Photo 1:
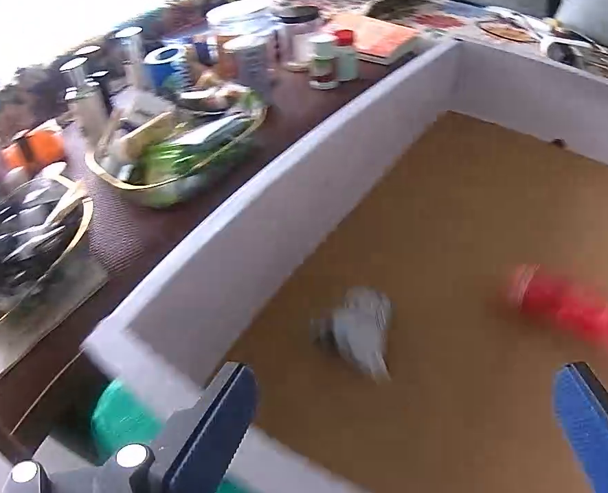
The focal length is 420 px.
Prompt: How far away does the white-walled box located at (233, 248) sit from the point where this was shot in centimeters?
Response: 25.9 cm

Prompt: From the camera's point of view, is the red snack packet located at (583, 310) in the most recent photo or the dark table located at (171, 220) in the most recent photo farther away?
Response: The dark table

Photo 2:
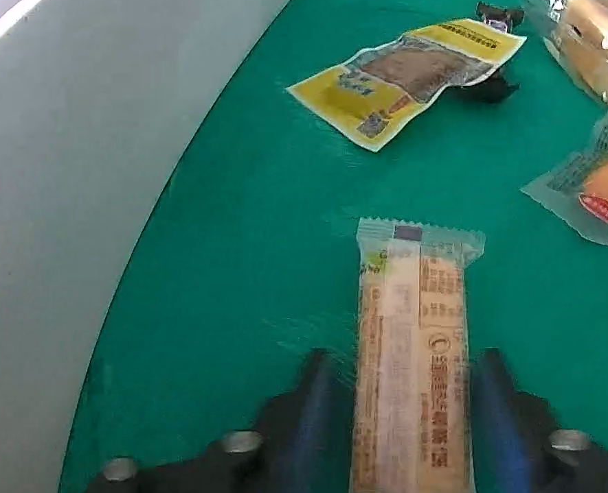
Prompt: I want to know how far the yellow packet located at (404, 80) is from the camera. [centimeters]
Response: 17.8 cm

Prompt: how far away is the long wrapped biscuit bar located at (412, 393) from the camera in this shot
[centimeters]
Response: 10.5 cm

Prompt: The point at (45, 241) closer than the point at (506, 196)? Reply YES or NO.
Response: YES

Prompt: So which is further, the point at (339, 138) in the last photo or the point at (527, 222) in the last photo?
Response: The point at (339, 138) in the last photo

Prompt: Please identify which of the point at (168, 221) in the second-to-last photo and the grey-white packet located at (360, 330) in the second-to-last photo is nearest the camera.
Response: The grey-white packet located at (360, 330) in the second-to-last photo

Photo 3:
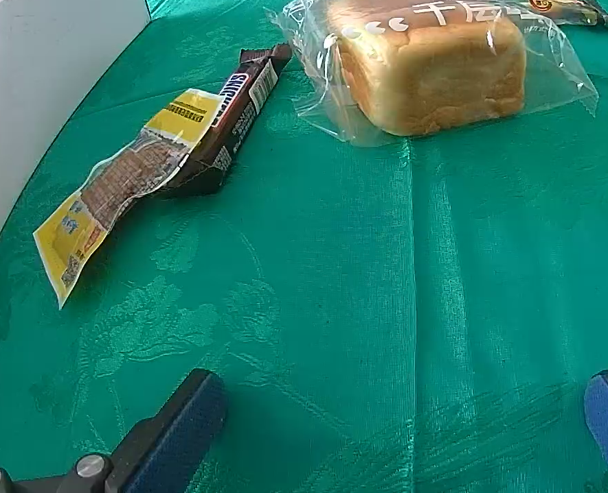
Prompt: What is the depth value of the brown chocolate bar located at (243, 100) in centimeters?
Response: 17.8 cm

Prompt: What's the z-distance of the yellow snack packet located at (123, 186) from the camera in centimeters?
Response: 15.8 cm

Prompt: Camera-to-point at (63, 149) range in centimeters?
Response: 21.9 cm

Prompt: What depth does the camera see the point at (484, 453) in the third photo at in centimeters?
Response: 9.0 cm

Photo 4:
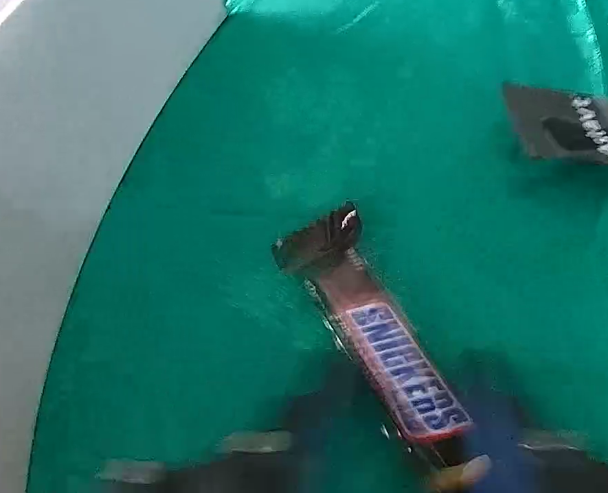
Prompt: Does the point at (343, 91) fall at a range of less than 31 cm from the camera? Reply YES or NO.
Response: YES

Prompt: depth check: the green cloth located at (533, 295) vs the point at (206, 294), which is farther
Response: The point at (206, 294)

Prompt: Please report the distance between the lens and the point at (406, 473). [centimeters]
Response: 10.5 cm

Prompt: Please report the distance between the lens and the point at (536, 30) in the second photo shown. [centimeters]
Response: 20.9 cm

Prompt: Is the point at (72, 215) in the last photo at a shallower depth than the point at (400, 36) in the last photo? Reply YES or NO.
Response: YES

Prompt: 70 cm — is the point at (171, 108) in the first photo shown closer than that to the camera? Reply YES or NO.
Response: YES

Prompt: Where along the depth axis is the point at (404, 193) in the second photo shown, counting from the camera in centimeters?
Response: 15.8 cm

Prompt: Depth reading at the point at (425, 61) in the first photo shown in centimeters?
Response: 37.7 cm

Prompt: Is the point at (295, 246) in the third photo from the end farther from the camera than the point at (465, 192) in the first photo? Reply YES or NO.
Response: NO

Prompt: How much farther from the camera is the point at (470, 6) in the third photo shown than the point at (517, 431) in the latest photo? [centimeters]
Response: 5.9 cm

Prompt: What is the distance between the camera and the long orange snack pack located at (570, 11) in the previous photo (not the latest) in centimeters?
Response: 20.7 cm

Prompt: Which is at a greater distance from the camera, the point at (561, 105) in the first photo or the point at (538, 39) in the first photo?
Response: The point at (538, 39) in the first photo

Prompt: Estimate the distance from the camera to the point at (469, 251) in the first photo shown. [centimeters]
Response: 32.5 cm

